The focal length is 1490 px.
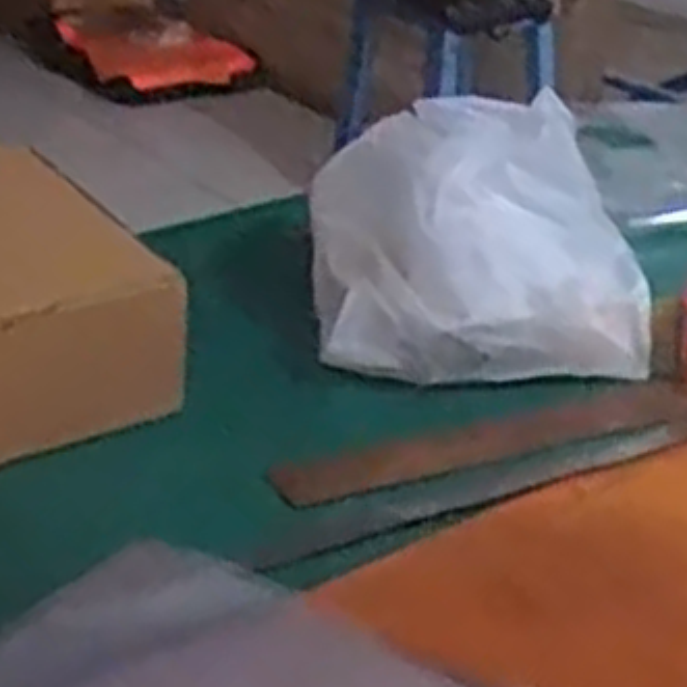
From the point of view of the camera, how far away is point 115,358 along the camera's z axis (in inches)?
39.14

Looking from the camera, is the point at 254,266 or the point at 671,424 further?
the point at 254,266

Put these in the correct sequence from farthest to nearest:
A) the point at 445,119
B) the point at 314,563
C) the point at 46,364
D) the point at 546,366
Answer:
the point at 445,119 → the point at 546,366 → the point at 46,364 → the point at 314,563

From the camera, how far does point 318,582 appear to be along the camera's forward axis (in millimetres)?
851

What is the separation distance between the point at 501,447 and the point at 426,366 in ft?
0.319

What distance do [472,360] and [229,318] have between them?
11.60 inches

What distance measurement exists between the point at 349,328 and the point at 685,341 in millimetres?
243

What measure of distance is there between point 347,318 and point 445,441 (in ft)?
0.374

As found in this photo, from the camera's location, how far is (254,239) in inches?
51.65

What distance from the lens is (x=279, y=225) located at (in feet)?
4.283

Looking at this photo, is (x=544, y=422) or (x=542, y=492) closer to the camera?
(x=542, y=492)

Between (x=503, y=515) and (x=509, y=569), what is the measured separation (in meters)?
0.062

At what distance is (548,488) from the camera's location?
36.95 inches

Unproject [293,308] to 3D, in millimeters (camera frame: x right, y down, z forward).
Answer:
(-42, -30, 1280)

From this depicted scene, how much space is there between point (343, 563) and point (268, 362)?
1.234ft

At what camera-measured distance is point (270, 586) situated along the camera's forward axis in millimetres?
844

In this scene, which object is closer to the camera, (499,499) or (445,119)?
(499,499)

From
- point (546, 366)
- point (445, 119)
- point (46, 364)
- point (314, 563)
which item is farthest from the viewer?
point (445, 119)

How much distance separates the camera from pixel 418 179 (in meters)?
1.110

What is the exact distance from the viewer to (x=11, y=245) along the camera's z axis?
3.863ft

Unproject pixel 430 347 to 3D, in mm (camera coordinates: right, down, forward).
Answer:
(62, 3, 1058)

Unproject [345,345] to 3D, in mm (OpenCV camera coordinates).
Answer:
(2, 1, 1055)

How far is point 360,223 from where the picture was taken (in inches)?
43.65
